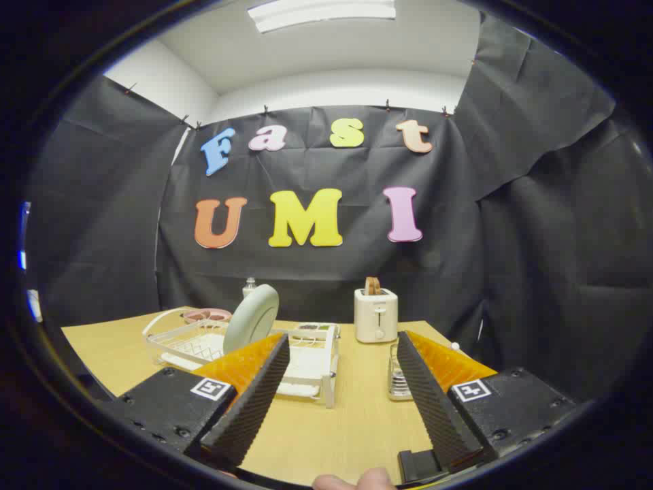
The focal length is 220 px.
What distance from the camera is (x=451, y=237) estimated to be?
0.953m

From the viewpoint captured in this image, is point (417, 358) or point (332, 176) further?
point (332, 176)

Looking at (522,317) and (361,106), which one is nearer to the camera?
(522,317)

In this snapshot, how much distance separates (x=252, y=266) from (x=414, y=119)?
4.648 feet

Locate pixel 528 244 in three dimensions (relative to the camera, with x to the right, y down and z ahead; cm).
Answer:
(74.3, -0.9, 55.2)

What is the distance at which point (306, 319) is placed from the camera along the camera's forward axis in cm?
93.6

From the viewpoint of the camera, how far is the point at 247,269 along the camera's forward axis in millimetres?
992

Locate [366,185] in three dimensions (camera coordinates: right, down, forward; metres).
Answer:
(0.198, -0.351, 1.074)

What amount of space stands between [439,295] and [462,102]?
137.2 centimetres

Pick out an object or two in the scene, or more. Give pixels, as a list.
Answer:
- round pale-green plate (251, 318)
- white wire dish rack (192, 340)

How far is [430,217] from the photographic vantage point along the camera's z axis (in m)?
0.999

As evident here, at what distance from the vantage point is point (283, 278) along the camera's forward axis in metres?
0.982

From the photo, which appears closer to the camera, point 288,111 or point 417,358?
point 417,358

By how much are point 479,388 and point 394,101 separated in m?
1.740

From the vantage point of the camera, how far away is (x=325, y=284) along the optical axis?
96.7cm

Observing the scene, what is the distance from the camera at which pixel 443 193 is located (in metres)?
1.008

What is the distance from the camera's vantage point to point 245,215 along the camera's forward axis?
40.92 inches

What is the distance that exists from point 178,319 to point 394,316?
0.781 metres
